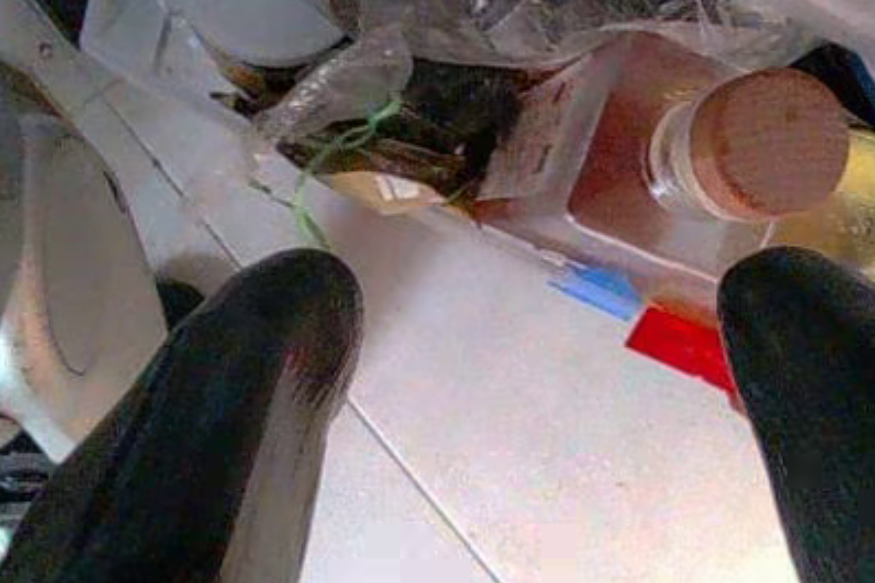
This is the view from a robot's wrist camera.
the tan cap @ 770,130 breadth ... 1.3 inches.
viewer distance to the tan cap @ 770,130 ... 7.5 inches.
